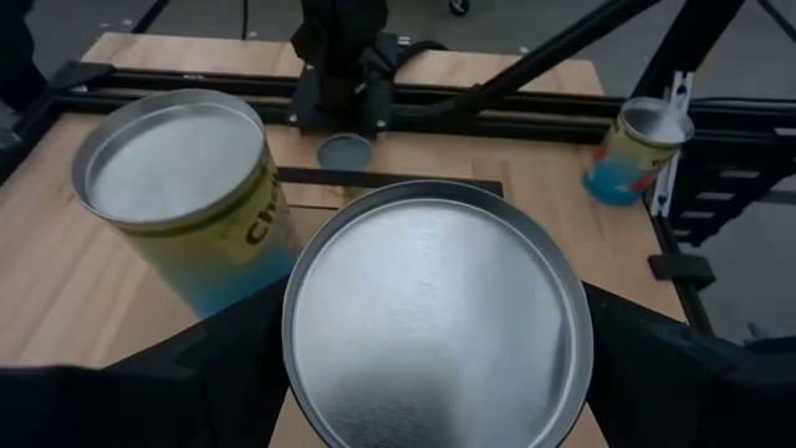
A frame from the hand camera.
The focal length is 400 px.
**is the can at (x=175, y=178) more right than the gripper fingers
[A] No [B] Yes**
[A]

**How much farther forward along the gripper's pointing direction is the can at (x=175, y=178) than the fingertips?
[A] 13 cm [B] 5 cm [C] 8 cm [D] 3 cm**
[B]

**As the gripper's camera sees it, which way, up or down, to aim at the can at (x=175, y=178)?
[A] down [B] up**
[B]

